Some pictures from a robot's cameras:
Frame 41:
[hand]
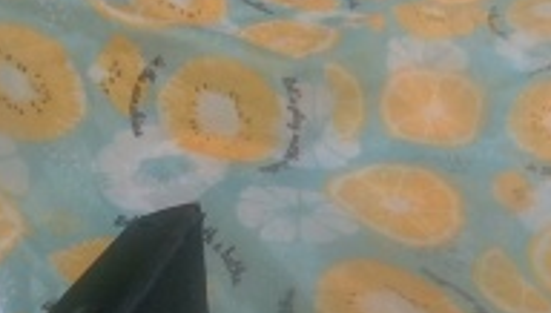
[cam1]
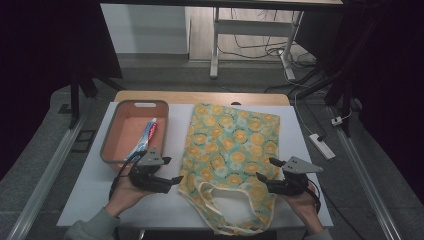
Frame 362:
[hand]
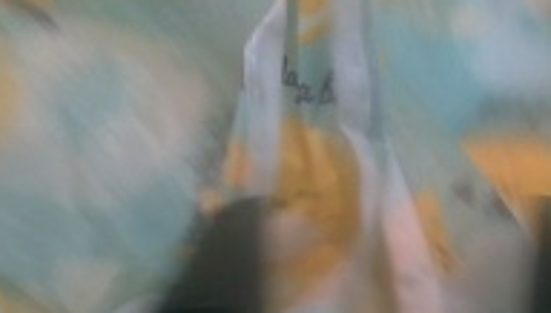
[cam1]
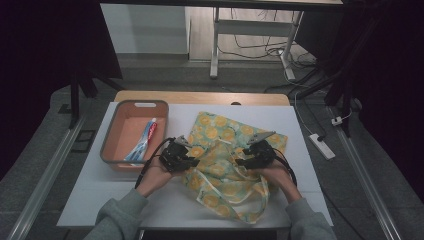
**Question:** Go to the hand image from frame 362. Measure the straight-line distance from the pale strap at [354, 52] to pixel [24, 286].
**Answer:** 6cm

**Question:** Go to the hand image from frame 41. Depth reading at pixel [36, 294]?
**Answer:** 18cm

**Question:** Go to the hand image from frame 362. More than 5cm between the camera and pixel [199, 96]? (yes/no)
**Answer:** yes

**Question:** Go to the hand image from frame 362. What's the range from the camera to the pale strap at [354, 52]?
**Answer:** 11cm

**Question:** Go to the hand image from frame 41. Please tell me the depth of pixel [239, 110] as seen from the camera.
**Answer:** 25cm

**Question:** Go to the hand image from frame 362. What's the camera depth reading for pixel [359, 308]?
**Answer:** 9cm

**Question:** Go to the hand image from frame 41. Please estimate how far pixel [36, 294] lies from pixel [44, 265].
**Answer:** 1cm

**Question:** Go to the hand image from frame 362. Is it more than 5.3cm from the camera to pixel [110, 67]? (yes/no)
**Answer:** yes

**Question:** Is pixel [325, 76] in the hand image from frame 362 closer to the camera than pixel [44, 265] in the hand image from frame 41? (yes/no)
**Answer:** yes

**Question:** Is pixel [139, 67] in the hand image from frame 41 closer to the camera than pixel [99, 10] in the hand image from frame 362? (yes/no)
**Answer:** no

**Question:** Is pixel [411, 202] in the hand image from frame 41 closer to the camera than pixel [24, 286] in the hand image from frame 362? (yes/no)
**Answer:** no

